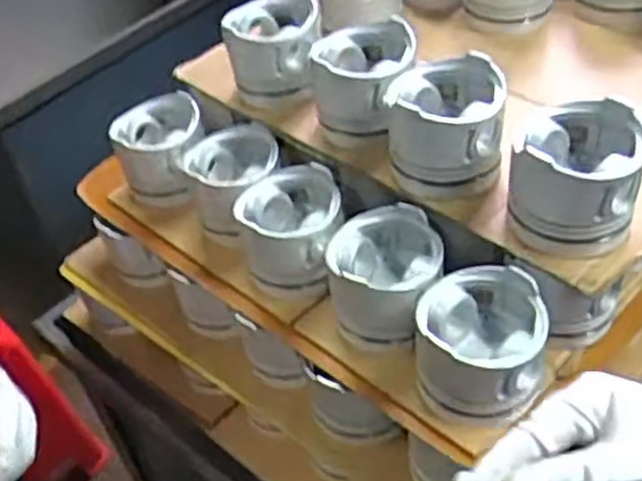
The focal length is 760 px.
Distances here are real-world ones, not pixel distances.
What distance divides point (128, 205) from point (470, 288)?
1.457 feet

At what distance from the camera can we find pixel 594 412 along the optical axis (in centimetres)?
38.5

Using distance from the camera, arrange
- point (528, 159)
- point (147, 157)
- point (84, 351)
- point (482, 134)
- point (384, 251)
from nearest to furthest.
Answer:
point (528, 159) < point (482, 134) < point (384, 251) < point (147, 157) < point (84, 351)

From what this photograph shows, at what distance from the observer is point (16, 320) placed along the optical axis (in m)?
2.265

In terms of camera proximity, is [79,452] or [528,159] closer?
[528,159]

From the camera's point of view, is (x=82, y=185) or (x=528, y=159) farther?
(x=82, y=185)

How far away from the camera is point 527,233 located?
0.618m

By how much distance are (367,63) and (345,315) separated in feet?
0.855

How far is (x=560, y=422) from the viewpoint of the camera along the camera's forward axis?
390 millimetres

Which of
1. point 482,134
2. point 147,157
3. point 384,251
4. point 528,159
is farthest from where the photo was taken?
point 147,157

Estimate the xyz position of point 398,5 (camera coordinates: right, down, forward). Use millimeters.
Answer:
(92, -278, 894)

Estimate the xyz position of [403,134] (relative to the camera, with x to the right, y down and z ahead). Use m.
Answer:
(0.069, -0.088, 0.632)

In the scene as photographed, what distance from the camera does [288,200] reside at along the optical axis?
2.536 feet

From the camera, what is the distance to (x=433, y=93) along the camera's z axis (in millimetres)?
696

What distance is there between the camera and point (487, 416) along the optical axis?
1.982 ft

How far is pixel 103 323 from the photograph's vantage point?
3.440 ft

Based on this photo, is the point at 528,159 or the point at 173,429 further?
the point at 173,429

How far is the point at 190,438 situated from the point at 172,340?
0.126 metres

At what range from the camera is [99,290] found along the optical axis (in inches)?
37.17

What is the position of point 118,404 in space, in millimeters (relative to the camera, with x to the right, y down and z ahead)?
(-256, 208, 965)

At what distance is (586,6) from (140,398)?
2.302 ft

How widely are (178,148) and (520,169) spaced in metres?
0.400

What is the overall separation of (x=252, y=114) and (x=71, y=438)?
1107 mm
